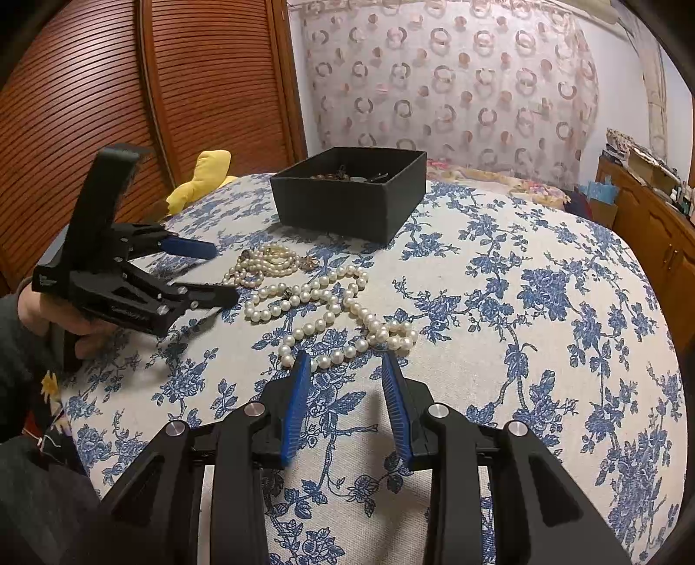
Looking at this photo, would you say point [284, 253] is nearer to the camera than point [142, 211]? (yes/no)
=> Yes.
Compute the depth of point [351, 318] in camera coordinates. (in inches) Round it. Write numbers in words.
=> Seven inches.
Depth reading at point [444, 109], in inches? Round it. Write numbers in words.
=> Sixty-one inches.
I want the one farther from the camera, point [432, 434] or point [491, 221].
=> Point [491, 221].
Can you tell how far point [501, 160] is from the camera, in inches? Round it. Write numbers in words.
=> Sixty-three inches.
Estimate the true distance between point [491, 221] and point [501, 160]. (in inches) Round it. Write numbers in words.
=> Seventy-six inches.
